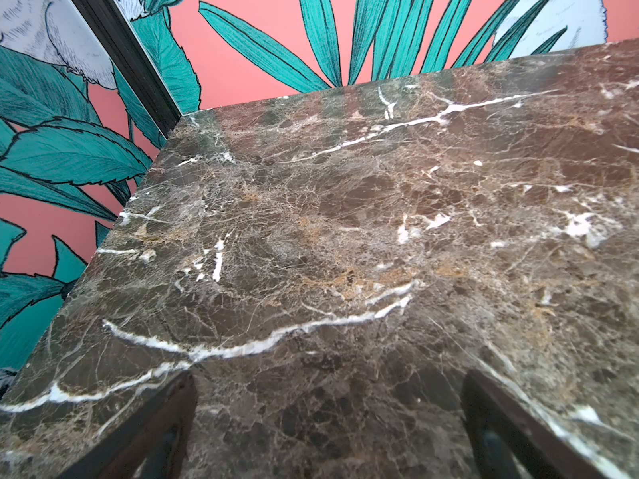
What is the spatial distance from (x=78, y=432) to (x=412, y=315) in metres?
0.211

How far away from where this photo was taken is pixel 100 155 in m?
0.335

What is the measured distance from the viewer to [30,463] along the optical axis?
16.4cm

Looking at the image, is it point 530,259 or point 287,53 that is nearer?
point 530,259

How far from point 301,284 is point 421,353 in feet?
0.290

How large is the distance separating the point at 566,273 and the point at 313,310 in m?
0.161

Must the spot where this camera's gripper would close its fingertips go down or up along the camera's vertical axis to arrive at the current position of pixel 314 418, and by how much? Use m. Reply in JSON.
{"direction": "down", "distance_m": 0.041}

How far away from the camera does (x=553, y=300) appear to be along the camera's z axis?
0.155m

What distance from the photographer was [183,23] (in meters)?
0.343

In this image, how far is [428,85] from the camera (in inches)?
12.59

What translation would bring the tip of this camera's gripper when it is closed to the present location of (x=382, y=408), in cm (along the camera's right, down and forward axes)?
(3.1, 3.5, 4.8)

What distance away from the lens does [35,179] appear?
10.64 inches

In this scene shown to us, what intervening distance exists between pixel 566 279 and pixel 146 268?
1.009 feet

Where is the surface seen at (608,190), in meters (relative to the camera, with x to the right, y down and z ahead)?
(0.213, -0.034, 0.188)

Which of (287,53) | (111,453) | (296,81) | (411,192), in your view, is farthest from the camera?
(296,81)

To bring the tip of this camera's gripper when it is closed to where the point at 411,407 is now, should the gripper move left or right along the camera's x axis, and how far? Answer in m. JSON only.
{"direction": "right", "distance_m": 0.045}

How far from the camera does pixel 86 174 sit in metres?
0.318

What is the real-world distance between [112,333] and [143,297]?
0.095 ft

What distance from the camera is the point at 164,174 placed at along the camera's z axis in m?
0.315

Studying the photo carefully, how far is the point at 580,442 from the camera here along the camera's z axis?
12.0 cm

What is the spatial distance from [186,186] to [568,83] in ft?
1.375

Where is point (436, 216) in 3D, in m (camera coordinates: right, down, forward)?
(0.092, -0.017, 0.206)

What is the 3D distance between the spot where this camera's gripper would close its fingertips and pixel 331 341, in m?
0.074

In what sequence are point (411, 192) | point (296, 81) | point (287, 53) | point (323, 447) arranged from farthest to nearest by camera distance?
point (296, 81)
point (287, 53)
point (411, 192)
point (323, 447)

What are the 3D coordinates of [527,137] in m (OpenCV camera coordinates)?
(0.190, -0.087, 0.234)

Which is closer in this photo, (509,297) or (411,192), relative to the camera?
(509,297)
